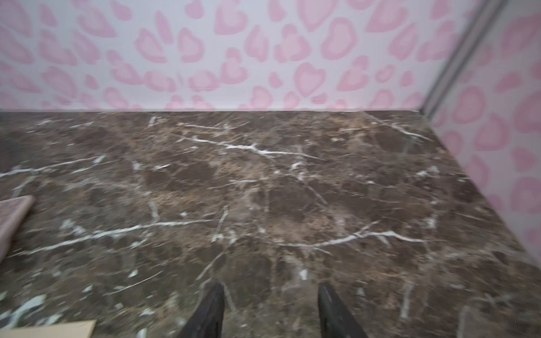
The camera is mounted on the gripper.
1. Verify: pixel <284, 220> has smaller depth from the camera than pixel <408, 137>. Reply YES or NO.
YES
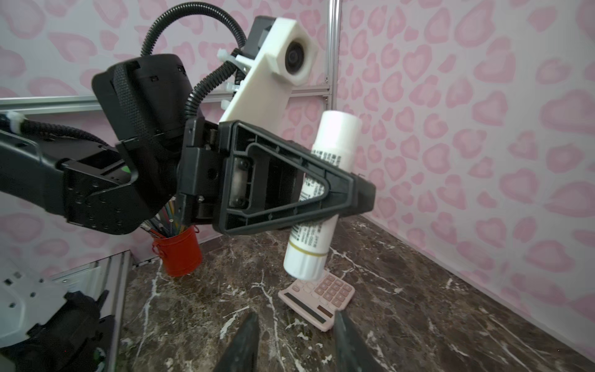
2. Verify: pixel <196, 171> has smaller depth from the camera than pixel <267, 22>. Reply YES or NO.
YES
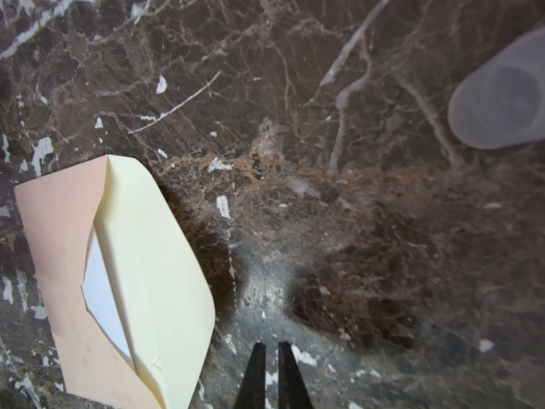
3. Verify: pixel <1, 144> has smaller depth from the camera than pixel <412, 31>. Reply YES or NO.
NO
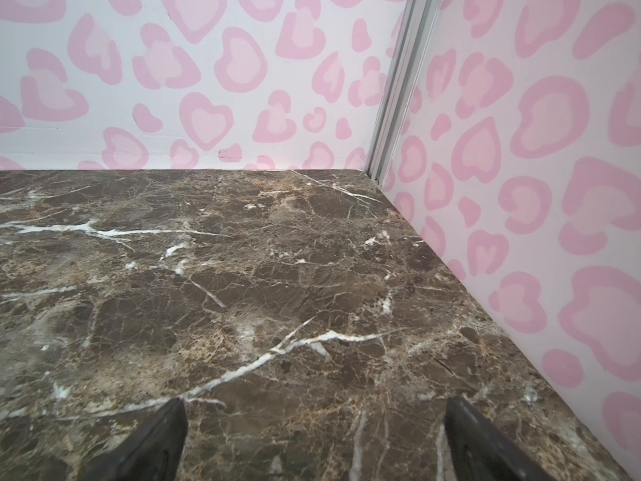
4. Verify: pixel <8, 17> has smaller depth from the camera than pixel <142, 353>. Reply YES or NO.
NO
